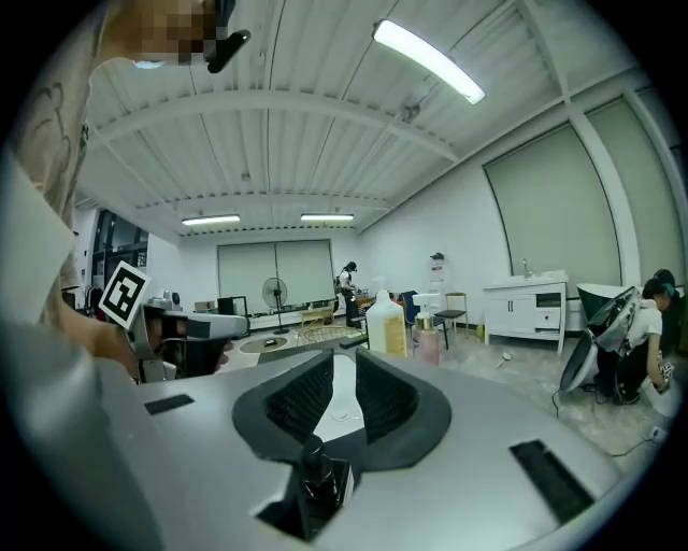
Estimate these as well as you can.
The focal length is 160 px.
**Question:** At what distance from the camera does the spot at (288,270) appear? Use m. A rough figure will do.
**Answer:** Approximately 4.5 m.

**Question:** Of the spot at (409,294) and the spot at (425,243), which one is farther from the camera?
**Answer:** The spot at (425,243) sits farther back.

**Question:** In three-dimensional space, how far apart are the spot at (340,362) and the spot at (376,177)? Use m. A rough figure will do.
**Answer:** I get 3.1 m.

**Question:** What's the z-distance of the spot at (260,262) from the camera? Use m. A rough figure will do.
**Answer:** The depth is 4.3 m.

